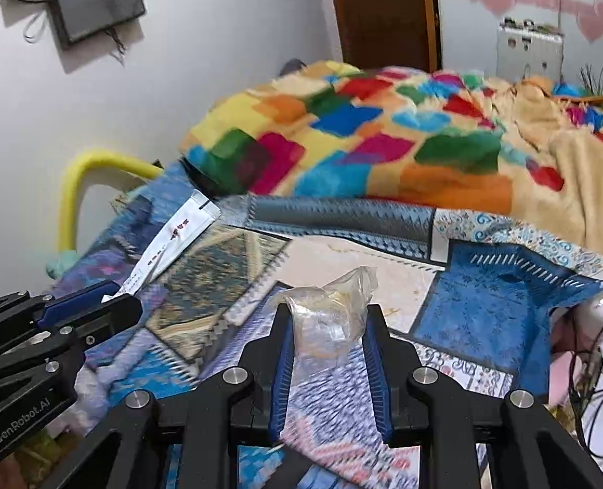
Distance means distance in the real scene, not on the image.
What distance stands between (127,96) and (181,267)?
3.409 ft

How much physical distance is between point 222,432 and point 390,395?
0.141ft

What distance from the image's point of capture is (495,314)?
316 millimetres

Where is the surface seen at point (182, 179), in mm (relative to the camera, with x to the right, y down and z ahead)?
(-314, -168, 790)

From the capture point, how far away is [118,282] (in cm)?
49.0

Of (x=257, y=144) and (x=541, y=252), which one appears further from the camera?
(x=257, y=144)

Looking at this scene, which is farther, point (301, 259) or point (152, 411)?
point (301, 259)

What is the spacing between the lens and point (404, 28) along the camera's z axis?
6.652ft

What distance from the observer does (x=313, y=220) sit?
571 millimetres

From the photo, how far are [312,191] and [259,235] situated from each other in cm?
13.4

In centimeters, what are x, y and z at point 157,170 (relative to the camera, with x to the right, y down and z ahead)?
(-61.7, -31.1, 124.4)

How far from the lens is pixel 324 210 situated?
0.55m

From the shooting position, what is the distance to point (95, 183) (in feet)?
3.55

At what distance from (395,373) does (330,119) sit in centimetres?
73.1

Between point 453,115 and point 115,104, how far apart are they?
1.24 meters

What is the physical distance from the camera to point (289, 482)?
0.25 metres

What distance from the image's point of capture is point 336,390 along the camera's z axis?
30.7 centimetres

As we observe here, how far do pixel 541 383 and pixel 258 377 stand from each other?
0.34 metres

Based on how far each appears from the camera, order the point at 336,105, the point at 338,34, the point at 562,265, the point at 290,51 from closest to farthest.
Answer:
the point at 562,265 → the point at 336,105 → the point at 290,51 → the point at 338,34

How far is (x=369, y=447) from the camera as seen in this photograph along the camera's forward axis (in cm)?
25.5

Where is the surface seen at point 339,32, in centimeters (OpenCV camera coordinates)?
(30.0, -182.7, 231.9)

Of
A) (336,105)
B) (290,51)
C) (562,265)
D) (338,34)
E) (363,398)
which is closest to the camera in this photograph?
(363,398)

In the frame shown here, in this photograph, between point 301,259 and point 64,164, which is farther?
point 64,164
